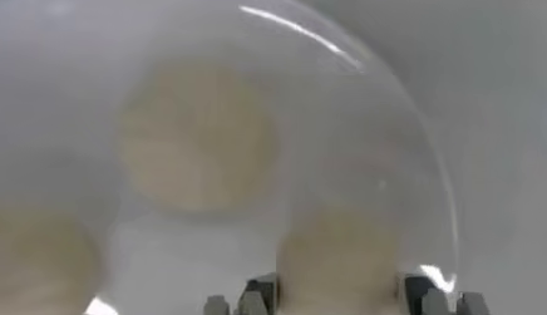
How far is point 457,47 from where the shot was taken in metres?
0.26

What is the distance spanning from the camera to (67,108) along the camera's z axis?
0.22 m

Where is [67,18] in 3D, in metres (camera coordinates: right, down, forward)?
(-0.100, -0.067, 0.219)

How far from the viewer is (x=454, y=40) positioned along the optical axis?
26.0cm

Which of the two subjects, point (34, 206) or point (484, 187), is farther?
point (484, 187)

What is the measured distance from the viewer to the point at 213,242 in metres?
0.23

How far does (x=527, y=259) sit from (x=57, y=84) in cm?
30.3

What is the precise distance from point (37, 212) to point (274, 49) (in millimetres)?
149

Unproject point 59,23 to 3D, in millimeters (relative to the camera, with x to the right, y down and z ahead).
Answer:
(-103, -65, 219)

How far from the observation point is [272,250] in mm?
250

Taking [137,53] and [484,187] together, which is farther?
[484,187]

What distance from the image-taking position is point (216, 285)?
233mm

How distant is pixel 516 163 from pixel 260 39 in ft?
0.61

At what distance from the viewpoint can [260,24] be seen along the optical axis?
0.23 meters

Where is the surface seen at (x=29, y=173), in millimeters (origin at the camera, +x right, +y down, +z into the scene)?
(-122, 9, 222)

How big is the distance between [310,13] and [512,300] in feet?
0.75

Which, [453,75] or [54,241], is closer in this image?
[54,241]

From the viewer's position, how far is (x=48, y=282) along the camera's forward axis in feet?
0.73

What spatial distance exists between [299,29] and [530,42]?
6.39 inches

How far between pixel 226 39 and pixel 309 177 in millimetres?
87

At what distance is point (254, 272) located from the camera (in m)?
0.24
